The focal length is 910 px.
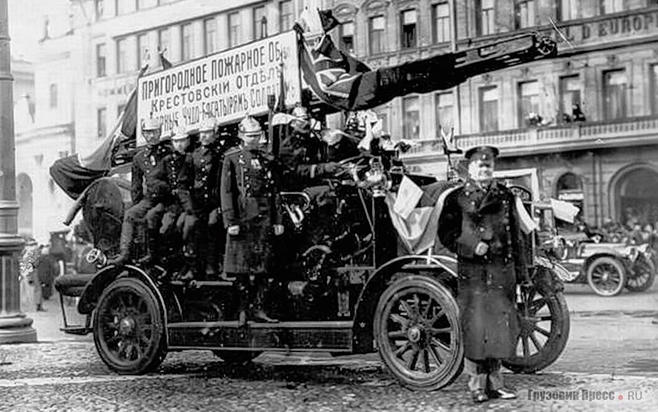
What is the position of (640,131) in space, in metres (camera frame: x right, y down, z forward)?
(2.20, -0.53, 6.41)

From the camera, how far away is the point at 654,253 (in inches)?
311

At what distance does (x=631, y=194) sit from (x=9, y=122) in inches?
235

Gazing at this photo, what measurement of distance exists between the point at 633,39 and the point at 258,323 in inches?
130

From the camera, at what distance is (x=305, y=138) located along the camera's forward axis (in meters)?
6.40

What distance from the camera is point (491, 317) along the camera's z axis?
5.00 metres

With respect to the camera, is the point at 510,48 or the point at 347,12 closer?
the point at 510,48

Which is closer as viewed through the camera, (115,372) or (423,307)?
(423,307)

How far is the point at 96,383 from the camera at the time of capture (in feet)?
20.1

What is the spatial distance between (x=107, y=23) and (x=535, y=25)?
4259 millimetres

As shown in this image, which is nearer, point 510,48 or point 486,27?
point 510,48

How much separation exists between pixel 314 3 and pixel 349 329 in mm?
3168

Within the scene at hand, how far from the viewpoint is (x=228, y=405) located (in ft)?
17.0

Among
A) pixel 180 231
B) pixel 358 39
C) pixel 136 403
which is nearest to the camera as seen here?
pixel 136 403

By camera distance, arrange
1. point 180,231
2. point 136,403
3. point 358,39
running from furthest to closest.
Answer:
point 358,39 → point 180,231 → point 136,403

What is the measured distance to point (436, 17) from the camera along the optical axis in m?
7.66

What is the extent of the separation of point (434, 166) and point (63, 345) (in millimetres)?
4210

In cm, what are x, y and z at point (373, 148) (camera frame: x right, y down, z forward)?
(31, -40, 632)

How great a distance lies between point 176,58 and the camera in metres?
8.24

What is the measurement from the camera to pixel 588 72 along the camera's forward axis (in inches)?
272

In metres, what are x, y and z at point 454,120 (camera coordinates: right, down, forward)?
(1.04, -0.71, 7.52)

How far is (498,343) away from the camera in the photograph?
16.4ft

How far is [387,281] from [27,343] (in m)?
4.83
